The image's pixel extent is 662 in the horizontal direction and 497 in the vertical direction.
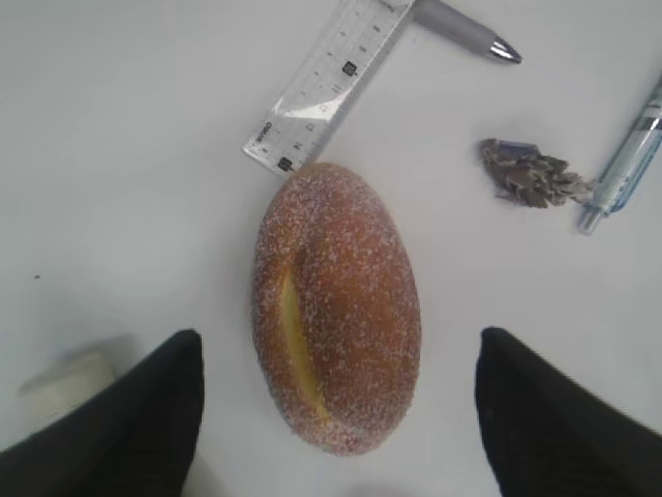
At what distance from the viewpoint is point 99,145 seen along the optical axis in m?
0.216

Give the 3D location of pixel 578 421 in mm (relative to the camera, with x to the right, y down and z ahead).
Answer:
(38, 29, 79)

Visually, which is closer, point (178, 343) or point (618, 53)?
point (178, 343)

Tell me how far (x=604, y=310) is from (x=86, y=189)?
24.1 cm

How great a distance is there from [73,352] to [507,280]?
0.195 meters

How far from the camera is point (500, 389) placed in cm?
10.5

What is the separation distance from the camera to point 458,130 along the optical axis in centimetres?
23.1

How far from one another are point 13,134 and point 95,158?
33 millimetres

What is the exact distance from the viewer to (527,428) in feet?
0.306

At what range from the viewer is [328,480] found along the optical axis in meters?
0.236

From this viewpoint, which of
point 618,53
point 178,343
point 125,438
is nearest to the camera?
point 125,438

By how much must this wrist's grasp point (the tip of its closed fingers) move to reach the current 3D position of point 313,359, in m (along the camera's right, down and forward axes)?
(-0.008, 0.012, 0.052)

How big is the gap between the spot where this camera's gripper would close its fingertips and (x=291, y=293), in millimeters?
57

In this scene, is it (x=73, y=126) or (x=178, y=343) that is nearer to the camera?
(x=178, y=343)

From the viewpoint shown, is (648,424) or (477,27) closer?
(477,27)

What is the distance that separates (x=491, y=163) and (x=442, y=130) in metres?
0.026

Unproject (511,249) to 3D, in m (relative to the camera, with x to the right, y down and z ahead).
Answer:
(0.083, 0.008, 0.237)

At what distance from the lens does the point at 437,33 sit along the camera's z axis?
227 millimetres

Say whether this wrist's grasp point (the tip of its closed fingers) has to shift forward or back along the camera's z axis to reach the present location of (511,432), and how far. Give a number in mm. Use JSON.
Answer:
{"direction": "back", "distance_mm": 21}

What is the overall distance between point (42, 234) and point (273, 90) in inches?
4.52

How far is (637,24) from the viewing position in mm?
235

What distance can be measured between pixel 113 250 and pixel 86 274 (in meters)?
0.015

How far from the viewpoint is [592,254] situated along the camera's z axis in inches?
9.48

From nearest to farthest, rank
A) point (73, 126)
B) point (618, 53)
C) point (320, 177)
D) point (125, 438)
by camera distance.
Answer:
point (125, 438)
point (320, 177)
point (73, 126)
point (618, 53)

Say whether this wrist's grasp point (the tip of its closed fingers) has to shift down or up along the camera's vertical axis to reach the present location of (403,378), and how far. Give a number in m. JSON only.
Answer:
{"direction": "down", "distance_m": 0.019}

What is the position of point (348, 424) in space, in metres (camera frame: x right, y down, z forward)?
(0.006, 0.068, 0.180)

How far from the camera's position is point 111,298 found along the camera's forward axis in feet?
0.723
